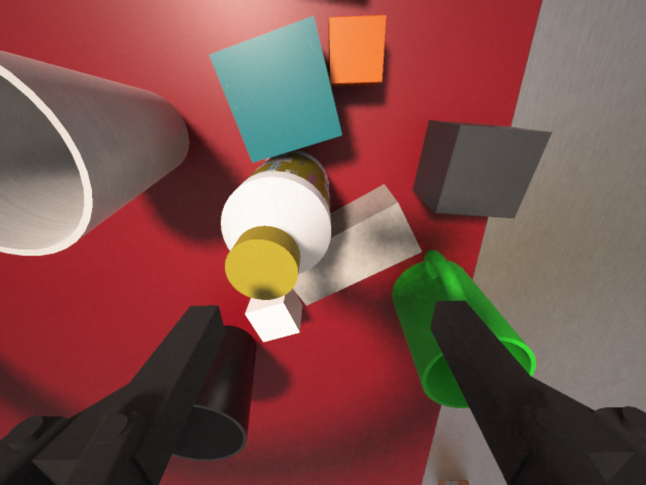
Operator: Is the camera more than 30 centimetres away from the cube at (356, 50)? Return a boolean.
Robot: false
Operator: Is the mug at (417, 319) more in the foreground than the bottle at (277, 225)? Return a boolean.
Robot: false
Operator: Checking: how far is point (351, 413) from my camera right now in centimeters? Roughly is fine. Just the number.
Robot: 37
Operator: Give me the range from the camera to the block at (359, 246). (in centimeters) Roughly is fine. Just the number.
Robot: 19
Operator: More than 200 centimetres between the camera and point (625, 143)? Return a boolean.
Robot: false
